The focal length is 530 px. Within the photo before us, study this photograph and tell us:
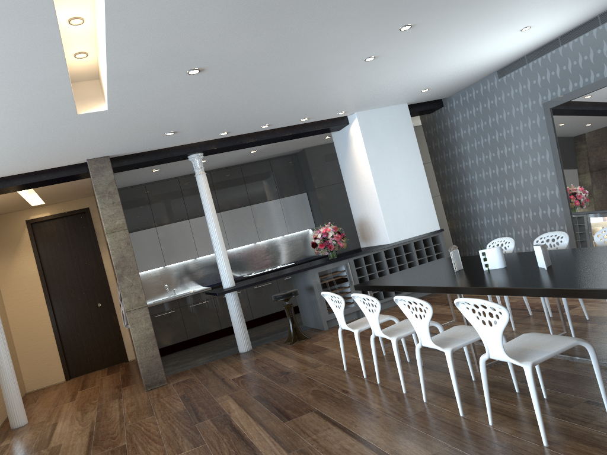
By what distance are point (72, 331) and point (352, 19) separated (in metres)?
7.39

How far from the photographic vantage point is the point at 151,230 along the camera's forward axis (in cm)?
937

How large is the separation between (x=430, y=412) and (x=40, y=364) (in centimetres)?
743

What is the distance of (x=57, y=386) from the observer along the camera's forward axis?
8.59 metres

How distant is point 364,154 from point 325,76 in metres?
2.49

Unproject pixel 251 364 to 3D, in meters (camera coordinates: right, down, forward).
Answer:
(-0.66, 1.71, 6.58)

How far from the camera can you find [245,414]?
4652 millimetres

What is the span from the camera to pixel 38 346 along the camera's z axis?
28.8 ft

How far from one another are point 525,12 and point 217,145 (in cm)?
421

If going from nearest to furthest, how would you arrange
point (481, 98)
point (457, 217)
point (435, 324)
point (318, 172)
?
point (435, 324) < point (481, 98) < point (457, 217) < point (318, 172)

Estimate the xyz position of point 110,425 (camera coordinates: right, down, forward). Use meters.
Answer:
(-1.99, 2.04, 5.42)

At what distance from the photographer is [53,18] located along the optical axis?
3.05 m

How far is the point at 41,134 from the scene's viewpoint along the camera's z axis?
5.13 metres

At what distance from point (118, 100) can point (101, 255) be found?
204 inches

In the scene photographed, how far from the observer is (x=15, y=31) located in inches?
121

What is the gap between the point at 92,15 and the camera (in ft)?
12.2

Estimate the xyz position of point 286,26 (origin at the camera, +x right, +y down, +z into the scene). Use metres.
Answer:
(-0.13, -1.55, 4.04)

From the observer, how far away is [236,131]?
7.17 meters

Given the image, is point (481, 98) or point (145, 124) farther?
point (481, 98)

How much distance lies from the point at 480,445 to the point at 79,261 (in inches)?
314

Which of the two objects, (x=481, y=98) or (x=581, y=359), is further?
(x=481, y=98)

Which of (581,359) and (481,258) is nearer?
(581,359)

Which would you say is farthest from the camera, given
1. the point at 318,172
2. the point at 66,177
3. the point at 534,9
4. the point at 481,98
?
the point at 318,172
